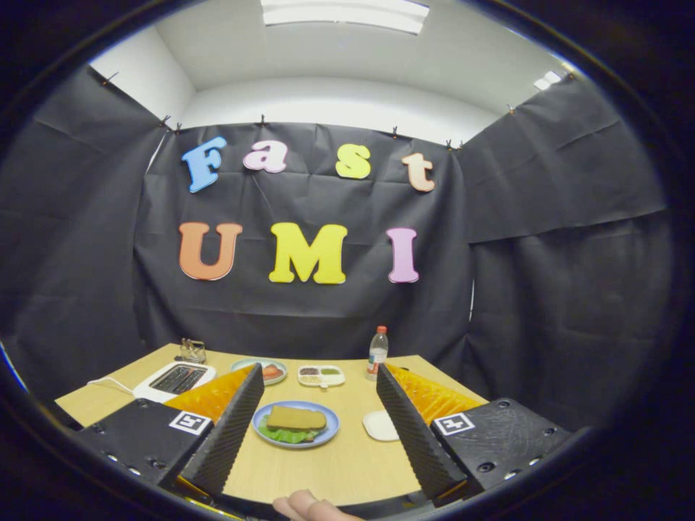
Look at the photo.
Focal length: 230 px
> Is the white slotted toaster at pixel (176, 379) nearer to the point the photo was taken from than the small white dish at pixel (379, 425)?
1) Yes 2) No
1
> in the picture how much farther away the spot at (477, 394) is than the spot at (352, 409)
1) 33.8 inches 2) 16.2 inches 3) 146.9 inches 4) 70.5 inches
2
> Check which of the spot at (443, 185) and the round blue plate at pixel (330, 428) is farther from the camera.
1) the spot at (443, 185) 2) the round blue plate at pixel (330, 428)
1
